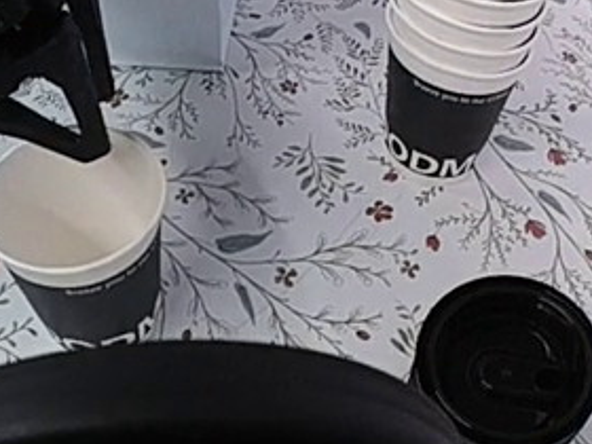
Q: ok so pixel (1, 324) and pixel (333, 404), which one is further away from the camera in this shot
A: pixel (1, 324)
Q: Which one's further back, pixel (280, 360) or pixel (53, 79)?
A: pixel (53, 79)
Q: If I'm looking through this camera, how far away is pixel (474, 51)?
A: 14.4 inches
